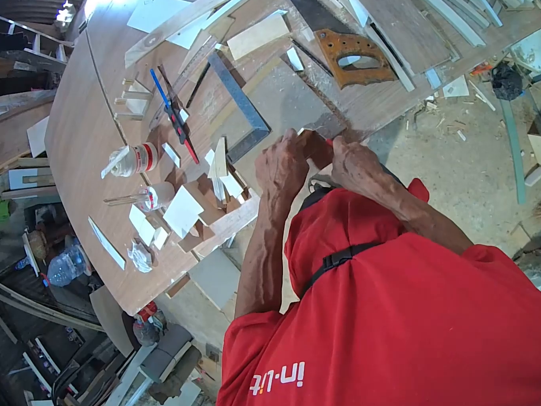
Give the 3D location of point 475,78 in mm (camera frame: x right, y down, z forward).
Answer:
(1015, -665, 799)

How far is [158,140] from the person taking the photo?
63.1cm

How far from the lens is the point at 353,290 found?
0.25 meters

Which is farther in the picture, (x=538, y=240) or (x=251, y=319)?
(x=538, y=240)

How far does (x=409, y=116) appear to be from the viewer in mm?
1006

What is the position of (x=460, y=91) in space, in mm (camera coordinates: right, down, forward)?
(884, -554, 821)

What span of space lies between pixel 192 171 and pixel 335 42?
0.46 m

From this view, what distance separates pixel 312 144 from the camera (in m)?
0.49

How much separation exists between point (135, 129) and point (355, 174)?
65.9cm

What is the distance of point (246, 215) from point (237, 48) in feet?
1.29

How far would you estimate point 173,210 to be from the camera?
0.59 meters

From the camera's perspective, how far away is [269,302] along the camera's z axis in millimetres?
363

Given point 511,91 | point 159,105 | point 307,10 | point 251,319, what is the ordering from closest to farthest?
point 251,319 < point 307,10 < point 159,105 < point 511,91

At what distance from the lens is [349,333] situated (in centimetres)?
19.0

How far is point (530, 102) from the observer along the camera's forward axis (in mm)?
685

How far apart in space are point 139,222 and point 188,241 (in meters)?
0.20

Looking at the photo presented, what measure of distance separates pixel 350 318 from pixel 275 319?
16.0 centimetres

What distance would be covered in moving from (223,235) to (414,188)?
485 mm

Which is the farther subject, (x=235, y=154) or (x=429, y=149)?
(x=429, y=149)

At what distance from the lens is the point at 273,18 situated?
0.42 metres

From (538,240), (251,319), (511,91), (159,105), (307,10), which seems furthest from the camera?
(538,240)

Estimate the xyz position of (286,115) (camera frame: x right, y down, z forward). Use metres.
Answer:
(0.028, -0.175, 0.467)
